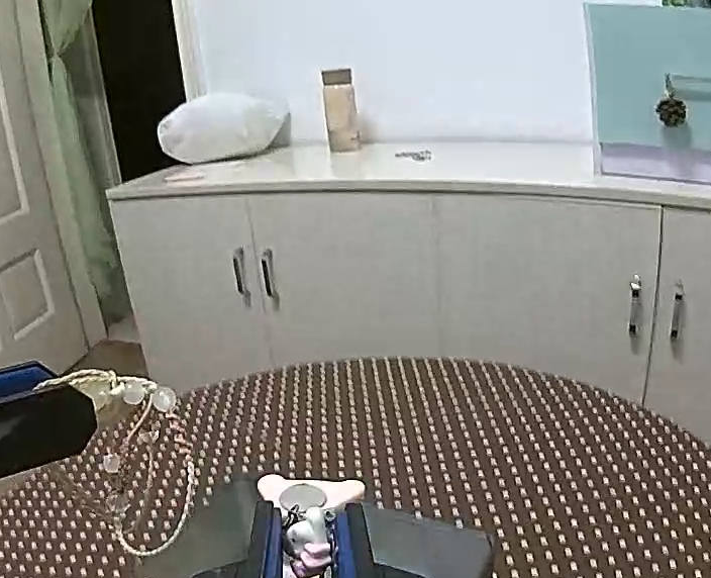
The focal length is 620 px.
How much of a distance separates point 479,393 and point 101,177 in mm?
2346

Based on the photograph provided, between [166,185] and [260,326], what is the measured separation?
1.264 ft

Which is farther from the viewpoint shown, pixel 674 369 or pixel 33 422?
pixel 674 369

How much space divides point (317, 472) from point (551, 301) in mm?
690

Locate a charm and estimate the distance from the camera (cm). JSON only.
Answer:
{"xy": [307, 544], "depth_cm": 11.5}

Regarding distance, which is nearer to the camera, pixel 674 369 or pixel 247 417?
pixel 247 417

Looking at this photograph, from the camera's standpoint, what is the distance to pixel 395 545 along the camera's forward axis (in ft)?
0.861

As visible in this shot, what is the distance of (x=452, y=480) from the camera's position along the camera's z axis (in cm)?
40.1

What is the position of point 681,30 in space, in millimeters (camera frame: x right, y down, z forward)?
(520, -424, 840)

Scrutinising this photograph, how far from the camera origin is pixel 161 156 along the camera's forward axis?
94.90 inches

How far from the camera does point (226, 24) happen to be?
1.615 metres

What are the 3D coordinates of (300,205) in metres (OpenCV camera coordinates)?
(-0.100, -0.156, 1.153)

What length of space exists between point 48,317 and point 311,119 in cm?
131.2

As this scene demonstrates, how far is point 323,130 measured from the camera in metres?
1.613

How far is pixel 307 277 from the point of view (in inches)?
47.21

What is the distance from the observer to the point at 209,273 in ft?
4.275

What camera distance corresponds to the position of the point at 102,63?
7.853ft

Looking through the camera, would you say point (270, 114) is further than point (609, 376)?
Yes
